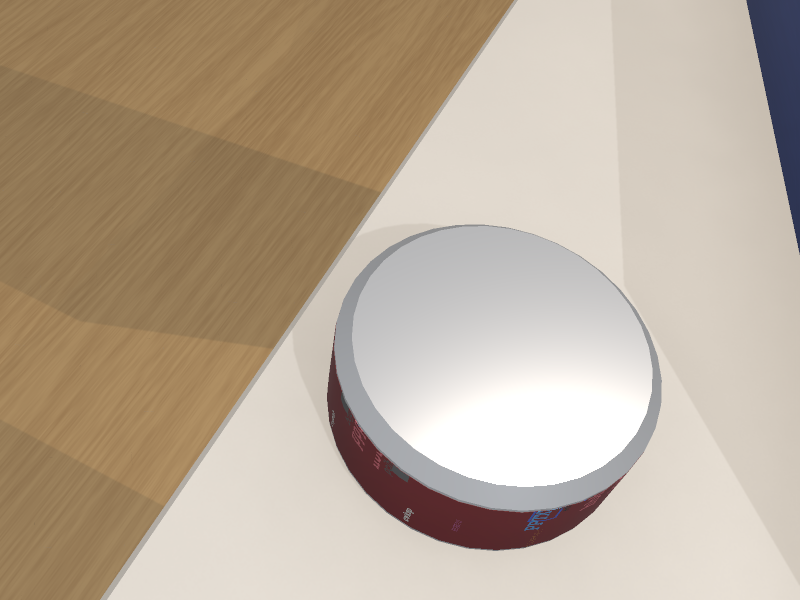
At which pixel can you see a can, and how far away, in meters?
[489,386], 0.203 meters

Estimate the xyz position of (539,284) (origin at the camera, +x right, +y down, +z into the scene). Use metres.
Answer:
(0.037, -0.004, 0.224)

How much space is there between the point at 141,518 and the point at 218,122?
2.325 feet

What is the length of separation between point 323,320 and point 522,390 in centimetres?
7.2

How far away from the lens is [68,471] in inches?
41.48

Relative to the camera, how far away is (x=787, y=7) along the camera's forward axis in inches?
13.36

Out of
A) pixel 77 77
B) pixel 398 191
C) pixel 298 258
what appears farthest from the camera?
pixel 77 77

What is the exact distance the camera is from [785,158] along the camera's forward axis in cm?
31.7

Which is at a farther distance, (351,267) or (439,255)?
(351,267)

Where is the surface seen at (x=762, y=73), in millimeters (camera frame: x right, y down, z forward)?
(152, -95, 352)

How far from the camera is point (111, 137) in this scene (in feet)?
4.567

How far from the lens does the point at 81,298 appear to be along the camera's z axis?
1.203 m

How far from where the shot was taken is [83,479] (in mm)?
1050

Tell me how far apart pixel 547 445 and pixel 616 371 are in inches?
1.17

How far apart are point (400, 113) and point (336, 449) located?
135.2cm

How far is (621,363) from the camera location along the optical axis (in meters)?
0.213

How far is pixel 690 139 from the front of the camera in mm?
321

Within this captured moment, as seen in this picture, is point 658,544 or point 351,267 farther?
point 351,267
